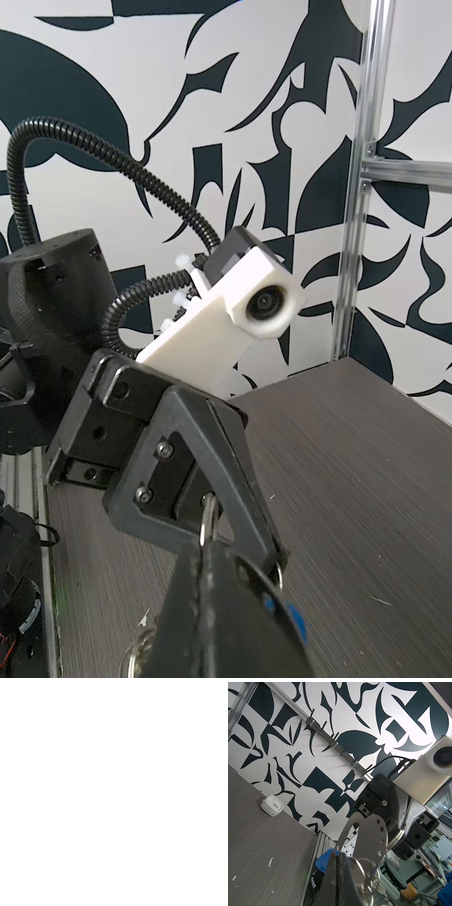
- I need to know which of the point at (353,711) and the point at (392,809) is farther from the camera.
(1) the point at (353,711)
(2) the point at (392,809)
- (1) the point at (353,711)
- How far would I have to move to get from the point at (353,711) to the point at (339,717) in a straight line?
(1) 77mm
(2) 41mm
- (1) 77mm
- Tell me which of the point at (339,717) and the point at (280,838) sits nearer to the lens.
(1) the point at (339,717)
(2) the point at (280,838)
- (2) the point at (280,838)
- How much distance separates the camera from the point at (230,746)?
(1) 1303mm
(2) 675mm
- (2) 675mm
